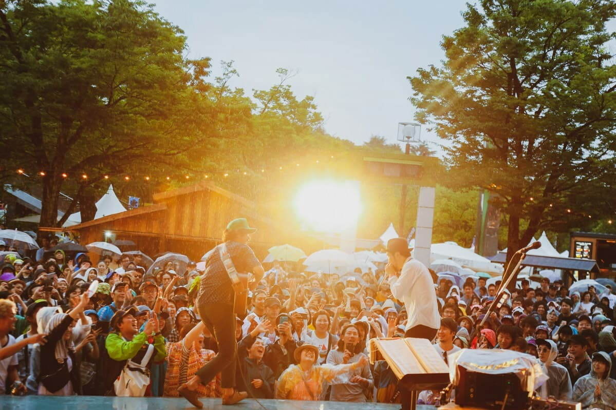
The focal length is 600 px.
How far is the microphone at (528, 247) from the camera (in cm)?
547.7
